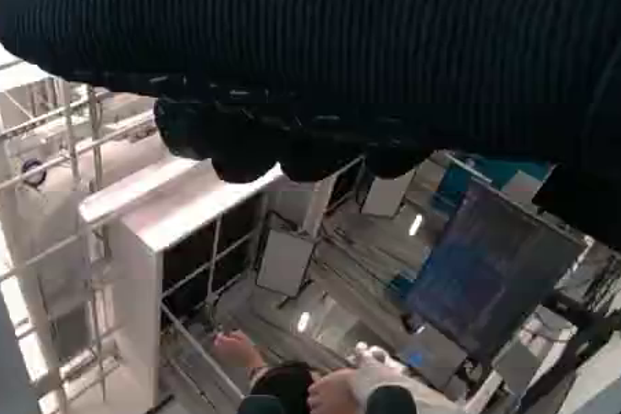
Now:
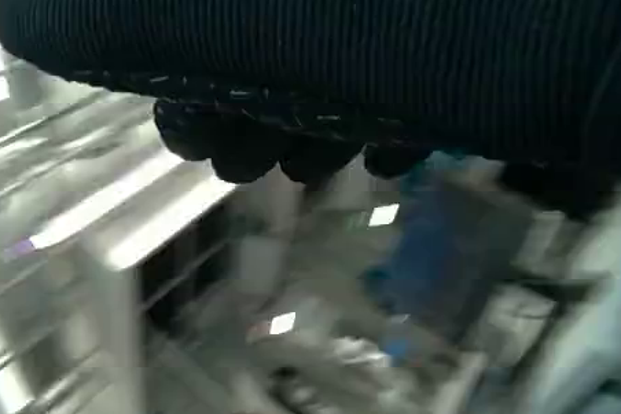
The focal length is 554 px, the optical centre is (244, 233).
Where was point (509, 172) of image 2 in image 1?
[547, 194]
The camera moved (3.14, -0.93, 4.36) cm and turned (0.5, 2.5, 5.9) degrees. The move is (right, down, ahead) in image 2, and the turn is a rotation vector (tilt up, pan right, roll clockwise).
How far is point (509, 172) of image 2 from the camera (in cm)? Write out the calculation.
In image 1: (547, 194)
Lens distortion: small
Without the rotation = (547, 194) rotated by (-0.5, -2.5, -5.9) degrees = (511, 171)
Shift in x = 511 - 509 = 2 px, too small to triangulate
Depth ≈ 178.5 cm
